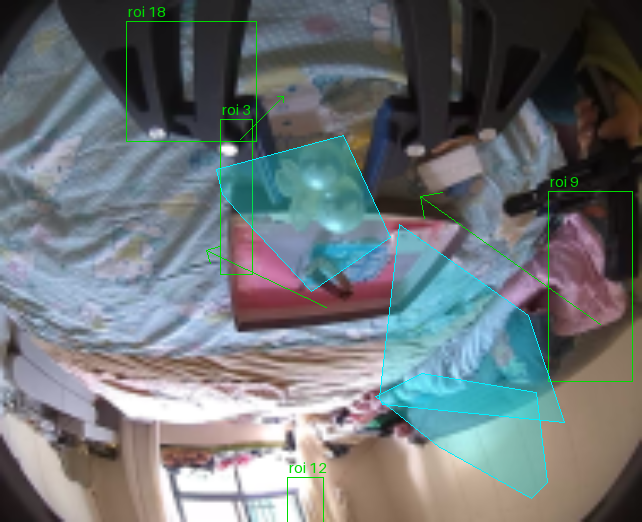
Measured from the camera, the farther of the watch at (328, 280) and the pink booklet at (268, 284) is the pink booklet.
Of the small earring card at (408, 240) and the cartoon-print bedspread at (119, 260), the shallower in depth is the cartoon-print bedspread.
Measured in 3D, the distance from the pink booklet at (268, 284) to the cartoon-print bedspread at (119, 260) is 205 millimeters.
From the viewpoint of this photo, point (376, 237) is 318 millimeters away.
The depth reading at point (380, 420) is 1742 millimeters.
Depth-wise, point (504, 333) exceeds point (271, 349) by 130 millimeters.
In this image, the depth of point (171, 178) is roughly 184 millimeters.
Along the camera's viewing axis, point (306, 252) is 307 millimeters out.
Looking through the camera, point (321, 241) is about 298 millimeters away.
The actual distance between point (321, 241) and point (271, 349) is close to 308 millimeters.
